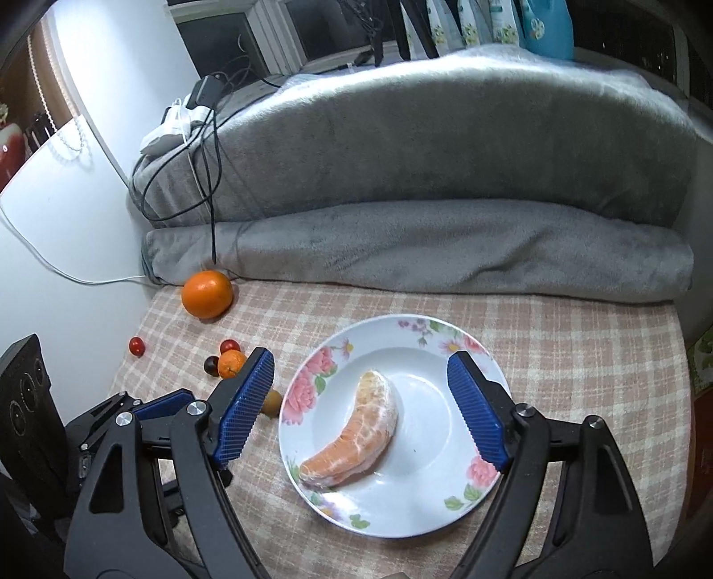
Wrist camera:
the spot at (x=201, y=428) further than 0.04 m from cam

yes

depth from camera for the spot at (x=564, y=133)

about 15.7 cm

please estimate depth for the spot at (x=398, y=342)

about 23.0 cm

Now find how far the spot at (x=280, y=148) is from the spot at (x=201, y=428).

about 26.9 cm

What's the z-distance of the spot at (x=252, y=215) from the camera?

about 35.5 cm

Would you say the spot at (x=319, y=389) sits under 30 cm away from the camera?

yes

